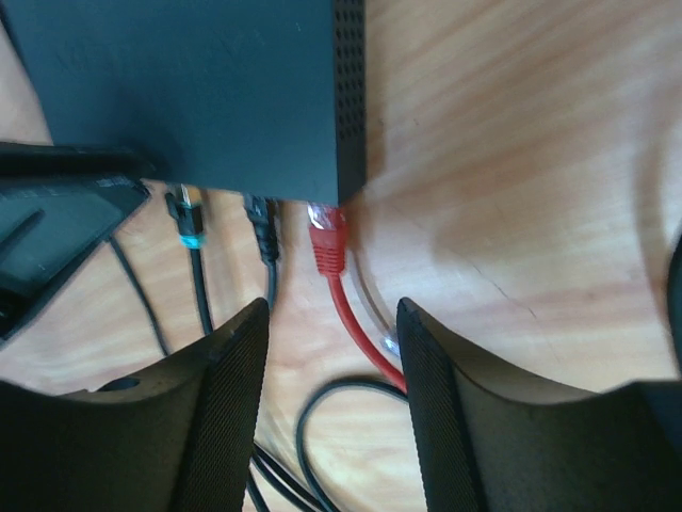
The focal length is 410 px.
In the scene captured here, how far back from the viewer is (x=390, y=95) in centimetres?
14.3

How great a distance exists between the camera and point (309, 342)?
0.21 meters

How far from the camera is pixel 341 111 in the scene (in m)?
0.13

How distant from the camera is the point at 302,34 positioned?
12.3cm

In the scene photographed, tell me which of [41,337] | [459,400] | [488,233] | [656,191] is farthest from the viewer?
[41,337]

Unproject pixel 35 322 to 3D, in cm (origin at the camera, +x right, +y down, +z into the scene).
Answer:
(-27.0, 6.1, 36.6)

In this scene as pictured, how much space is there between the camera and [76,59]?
168mm

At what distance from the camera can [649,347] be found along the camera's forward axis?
0.455 ft

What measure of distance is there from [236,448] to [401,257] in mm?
97

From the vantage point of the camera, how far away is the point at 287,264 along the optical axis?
0.20 metres

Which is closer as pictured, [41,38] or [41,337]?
[41,38]

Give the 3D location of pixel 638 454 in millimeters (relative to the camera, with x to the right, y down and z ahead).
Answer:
(27, 18, 36)

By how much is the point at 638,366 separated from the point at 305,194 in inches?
5.19

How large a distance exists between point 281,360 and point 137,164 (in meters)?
0.12

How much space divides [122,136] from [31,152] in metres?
0.03

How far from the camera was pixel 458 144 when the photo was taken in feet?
0.46

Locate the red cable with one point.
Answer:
(357,326)

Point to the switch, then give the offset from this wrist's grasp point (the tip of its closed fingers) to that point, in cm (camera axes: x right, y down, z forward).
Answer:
(193, 85), offset (-5.0, -8.1, -0.1)

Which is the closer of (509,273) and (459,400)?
(459,400)

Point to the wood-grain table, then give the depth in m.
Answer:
(512, 160), 0.134 m

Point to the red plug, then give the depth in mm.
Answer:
(329, 238), 161 mm
